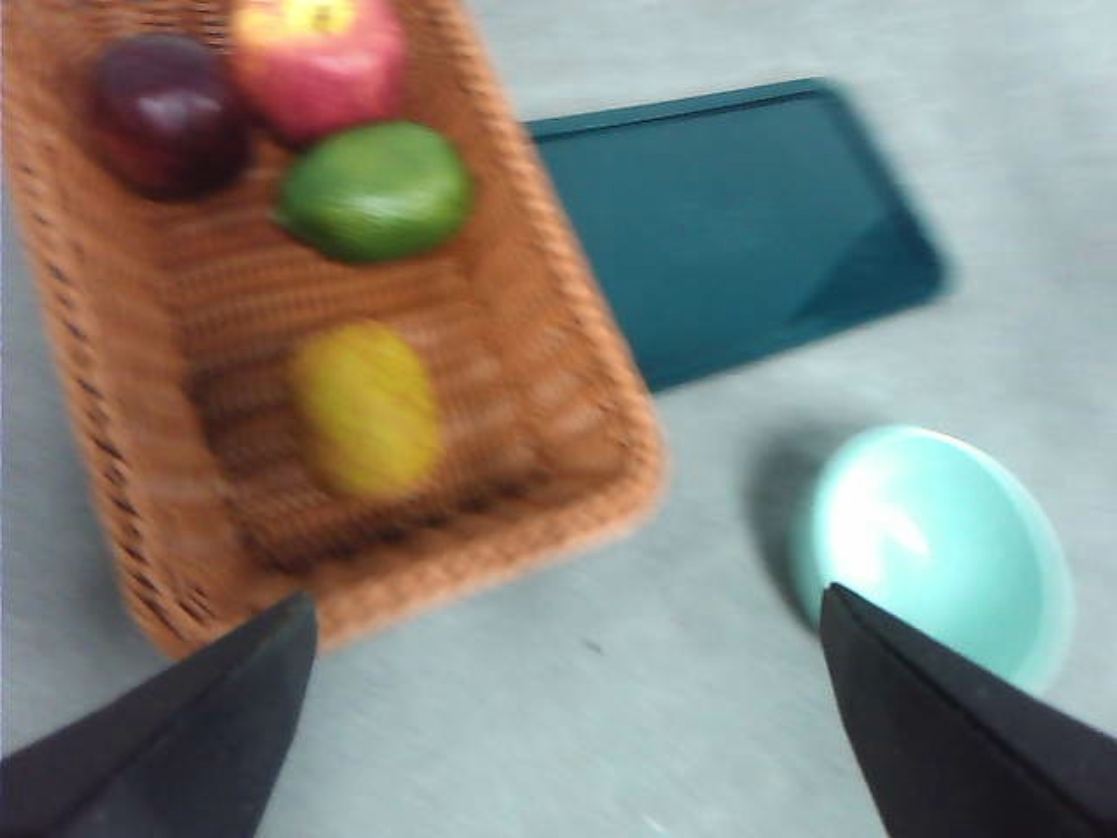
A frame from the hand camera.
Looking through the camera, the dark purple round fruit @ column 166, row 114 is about 0.306 meters away.
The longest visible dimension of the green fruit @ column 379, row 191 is 0.081 meters.
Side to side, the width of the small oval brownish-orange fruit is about 0.050 meters.
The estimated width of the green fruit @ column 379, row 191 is 0.055 meters.
